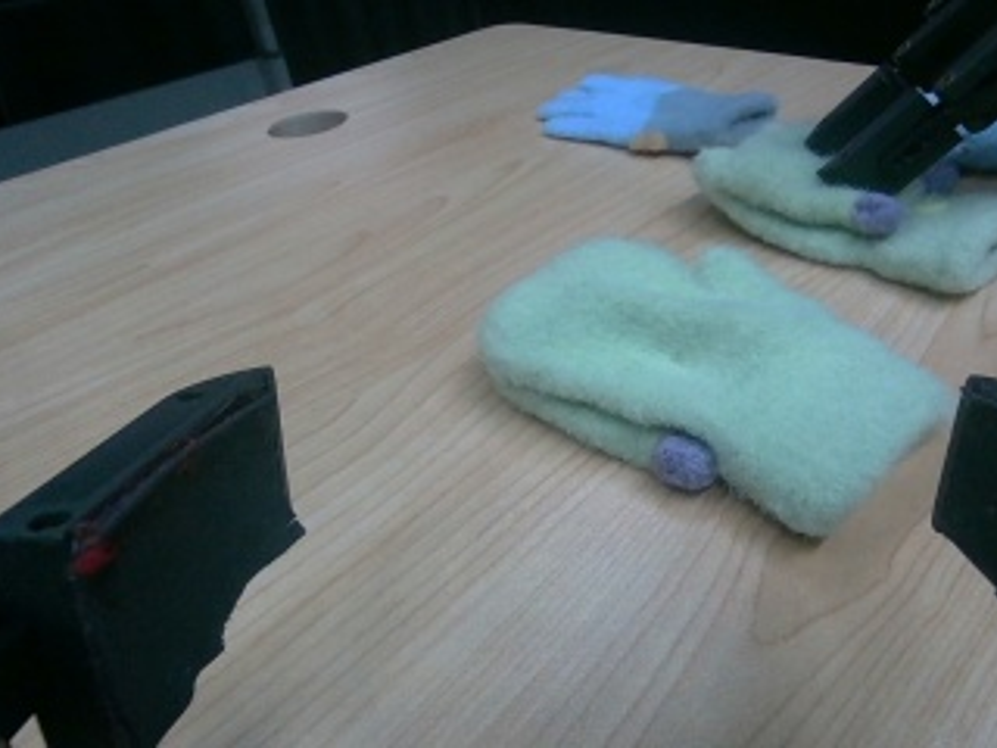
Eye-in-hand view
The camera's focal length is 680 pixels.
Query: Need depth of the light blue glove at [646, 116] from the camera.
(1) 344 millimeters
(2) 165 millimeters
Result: (1) 344 millimeters
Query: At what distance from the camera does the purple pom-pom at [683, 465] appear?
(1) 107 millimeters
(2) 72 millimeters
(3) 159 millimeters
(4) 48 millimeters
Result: (3) 159 millimeters
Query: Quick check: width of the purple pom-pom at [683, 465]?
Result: 15 millimeters
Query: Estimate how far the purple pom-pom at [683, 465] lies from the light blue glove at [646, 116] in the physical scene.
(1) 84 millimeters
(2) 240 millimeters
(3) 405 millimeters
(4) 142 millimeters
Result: (2) 240 millimeters
